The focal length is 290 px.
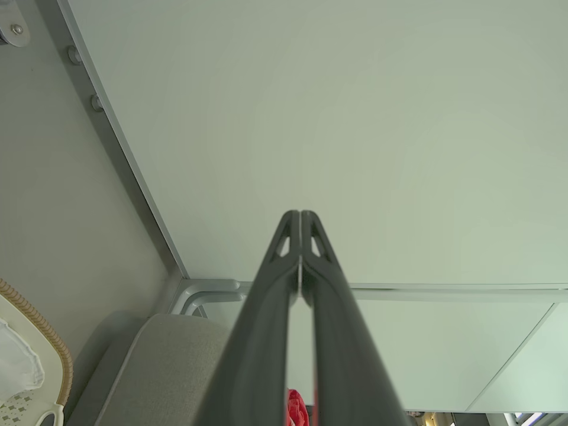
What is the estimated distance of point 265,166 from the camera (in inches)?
24.84

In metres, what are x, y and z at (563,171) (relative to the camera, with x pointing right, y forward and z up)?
(0.560, 0.534, 0.083)

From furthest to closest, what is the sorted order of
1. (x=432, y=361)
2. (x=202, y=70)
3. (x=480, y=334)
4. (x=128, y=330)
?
(x=432, y=361) > (x=480, y=334) > (x=128, y=330) > (x=202, y=70)

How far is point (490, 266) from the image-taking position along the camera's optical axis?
0.730 m

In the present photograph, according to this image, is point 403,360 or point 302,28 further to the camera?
point 403,360

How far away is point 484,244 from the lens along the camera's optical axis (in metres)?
0.684

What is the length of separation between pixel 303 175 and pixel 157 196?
368 millimetres

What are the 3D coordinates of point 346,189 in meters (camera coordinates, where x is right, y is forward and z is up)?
(0.142, 0.644, 0.055)

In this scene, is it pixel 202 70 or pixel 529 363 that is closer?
pixel 202 70

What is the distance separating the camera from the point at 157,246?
34.31 inches

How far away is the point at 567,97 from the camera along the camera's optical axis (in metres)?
0.454

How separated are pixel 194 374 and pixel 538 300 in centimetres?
92.4

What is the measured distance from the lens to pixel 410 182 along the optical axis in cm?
61.0

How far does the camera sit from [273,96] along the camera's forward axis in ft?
1.750

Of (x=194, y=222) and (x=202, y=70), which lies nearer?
(x=202, y=70)

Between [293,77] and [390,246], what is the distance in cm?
47.7

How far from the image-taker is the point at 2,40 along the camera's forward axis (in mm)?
390

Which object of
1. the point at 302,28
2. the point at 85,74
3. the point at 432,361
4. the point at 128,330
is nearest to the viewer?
the point at 302,28

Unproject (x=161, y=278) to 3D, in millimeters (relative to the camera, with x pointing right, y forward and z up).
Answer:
(-376, 895, -201)

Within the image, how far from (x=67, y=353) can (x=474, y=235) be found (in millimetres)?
824

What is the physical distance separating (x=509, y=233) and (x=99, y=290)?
955 millimetres

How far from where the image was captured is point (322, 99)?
1.728 feet

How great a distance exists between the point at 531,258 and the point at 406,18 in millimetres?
661
